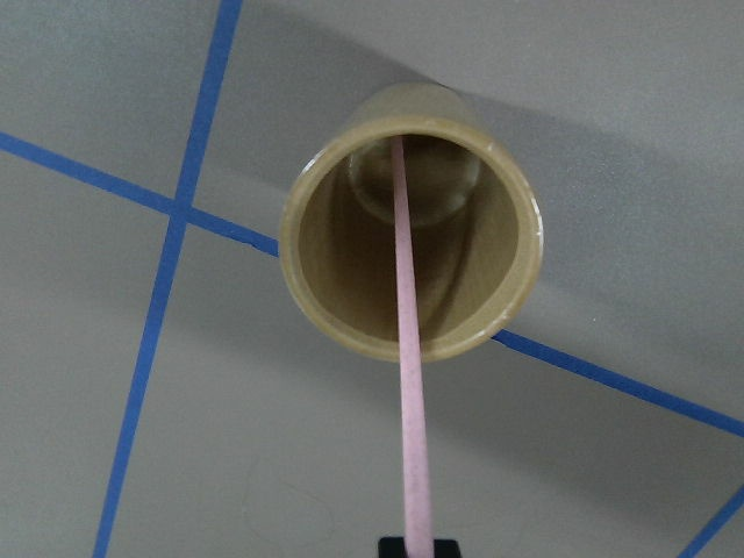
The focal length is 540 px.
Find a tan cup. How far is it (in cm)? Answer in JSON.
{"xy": [450, 204], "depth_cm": 27.9}
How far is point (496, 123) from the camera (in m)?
0.27
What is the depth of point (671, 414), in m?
0.33
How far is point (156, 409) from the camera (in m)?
0.36
